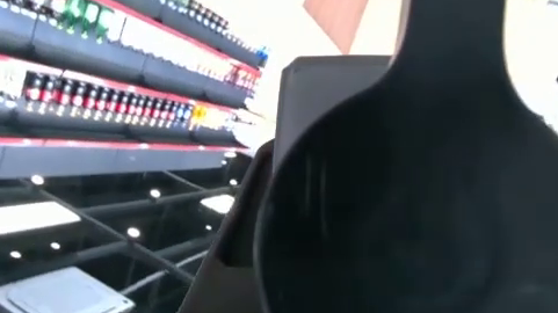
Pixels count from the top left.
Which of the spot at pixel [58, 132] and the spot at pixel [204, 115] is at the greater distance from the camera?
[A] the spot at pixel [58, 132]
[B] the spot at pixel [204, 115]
B
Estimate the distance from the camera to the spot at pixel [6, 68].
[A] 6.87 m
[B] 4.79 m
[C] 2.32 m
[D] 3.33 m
C
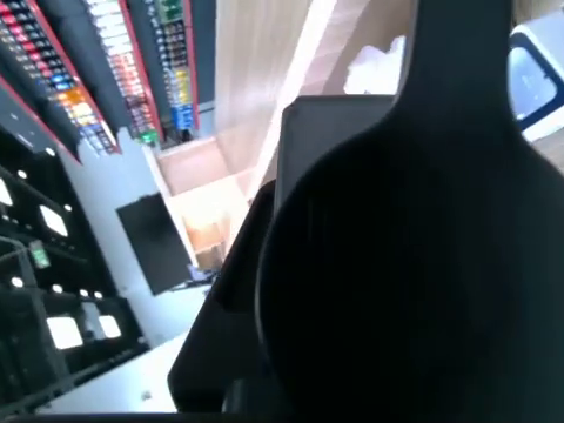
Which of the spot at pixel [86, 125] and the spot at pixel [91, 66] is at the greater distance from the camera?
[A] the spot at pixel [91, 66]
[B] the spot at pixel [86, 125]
B
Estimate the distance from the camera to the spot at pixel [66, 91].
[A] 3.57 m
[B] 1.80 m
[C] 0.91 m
A
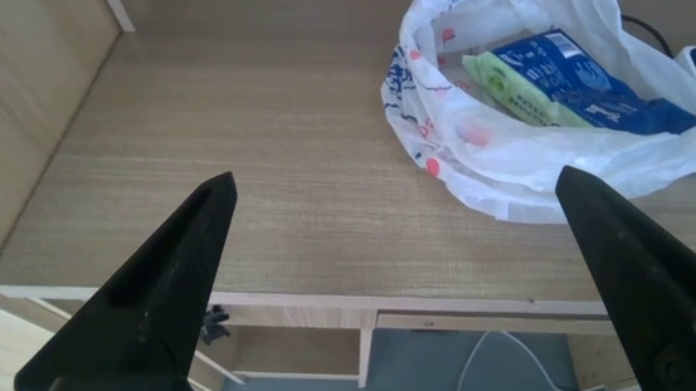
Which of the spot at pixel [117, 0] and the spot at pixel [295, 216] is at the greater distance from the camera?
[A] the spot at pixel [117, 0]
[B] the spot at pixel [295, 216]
A
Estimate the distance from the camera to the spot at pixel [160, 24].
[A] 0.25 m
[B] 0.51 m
B
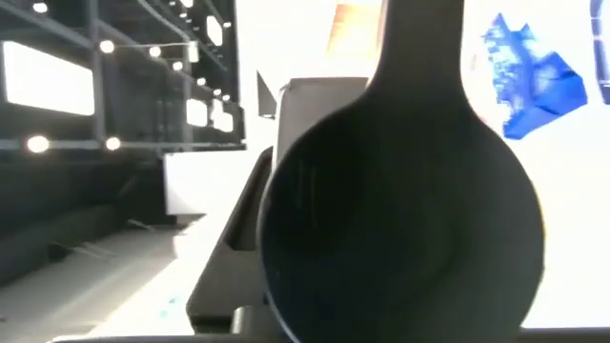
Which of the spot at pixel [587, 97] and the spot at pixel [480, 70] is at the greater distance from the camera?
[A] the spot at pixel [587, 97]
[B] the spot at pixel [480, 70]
B
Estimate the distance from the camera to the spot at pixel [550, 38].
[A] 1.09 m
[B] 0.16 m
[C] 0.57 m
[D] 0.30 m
D
